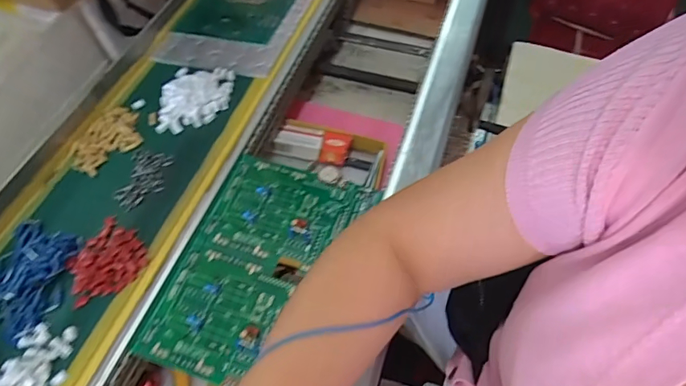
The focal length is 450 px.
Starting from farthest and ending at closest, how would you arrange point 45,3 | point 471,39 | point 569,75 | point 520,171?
1. point 569,75
2. point 471,39
3. point 45,3
4. point 520,171

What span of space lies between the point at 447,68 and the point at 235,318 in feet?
1.35

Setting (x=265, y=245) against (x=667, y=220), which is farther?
(x=265, y=245)

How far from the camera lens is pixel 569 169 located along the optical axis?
0.752 ft

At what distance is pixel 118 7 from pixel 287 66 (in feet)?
0.83

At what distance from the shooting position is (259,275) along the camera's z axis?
45.1 cm

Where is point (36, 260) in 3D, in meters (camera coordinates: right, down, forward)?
(-0.297, 0.065, 0.434)

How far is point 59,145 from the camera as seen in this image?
540 mm

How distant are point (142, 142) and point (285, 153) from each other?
7.12 inches

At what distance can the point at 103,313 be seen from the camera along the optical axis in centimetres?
41.9

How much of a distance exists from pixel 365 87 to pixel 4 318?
544 millimetres

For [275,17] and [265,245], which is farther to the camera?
[275,17]

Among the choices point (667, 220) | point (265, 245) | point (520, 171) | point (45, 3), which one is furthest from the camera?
point (45, 3)

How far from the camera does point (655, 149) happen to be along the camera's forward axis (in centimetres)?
19.8

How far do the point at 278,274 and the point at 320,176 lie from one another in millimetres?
152

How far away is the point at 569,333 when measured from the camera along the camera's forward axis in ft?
0.81

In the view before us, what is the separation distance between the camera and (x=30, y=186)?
20.18 inches

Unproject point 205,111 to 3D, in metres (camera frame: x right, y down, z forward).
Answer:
(-0.168, -0.099, 0.546)

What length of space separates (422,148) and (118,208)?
1.126ft

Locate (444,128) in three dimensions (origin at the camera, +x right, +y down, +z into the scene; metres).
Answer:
(0.122, -0.078, 0.539)

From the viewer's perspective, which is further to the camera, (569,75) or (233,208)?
(569,75)

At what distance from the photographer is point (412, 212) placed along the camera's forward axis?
1.033 ft

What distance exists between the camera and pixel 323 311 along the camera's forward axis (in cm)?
30.4
